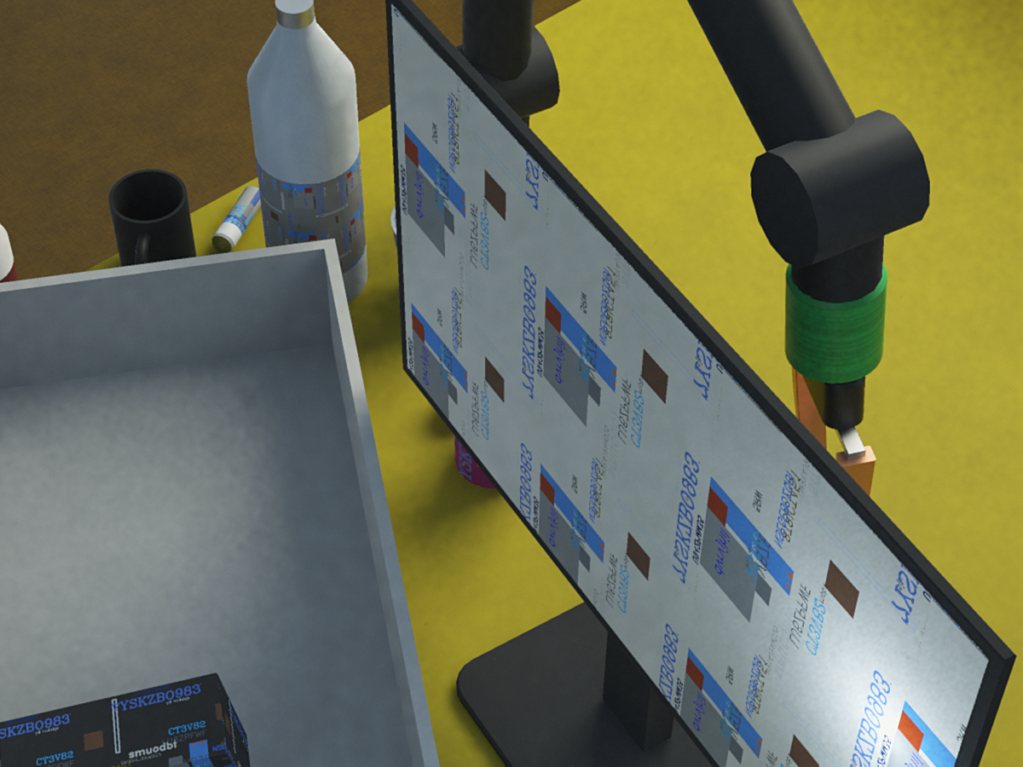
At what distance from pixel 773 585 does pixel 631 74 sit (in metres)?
0.948

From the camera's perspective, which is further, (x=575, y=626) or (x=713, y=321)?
(x=713, y=321)

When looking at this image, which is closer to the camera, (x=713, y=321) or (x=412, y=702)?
(x=412, y=702)

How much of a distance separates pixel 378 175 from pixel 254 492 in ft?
1.273

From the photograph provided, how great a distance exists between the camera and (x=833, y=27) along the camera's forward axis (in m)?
2.110

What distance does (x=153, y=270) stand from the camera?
67.52 inches

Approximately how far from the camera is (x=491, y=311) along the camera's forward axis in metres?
1.426

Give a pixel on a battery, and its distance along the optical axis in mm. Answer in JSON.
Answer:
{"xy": [237, 220], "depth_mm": 1895}

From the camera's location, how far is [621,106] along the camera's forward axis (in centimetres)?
203.1

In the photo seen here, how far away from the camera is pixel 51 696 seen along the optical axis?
1584 millimetres

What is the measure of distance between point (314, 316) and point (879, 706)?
0.773 metres

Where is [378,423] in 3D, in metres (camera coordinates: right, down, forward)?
(-0.112, 0.033, 1.767)

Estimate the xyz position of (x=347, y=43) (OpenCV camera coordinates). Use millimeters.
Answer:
(-257, -532, 3277)

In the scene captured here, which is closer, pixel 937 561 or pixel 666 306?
pixel 666 306

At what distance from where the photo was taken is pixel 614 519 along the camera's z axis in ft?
4.546

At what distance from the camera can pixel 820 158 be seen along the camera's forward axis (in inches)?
50.02

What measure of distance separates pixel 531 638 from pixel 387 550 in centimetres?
15.4

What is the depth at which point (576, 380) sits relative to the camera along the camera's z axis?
1.345 m
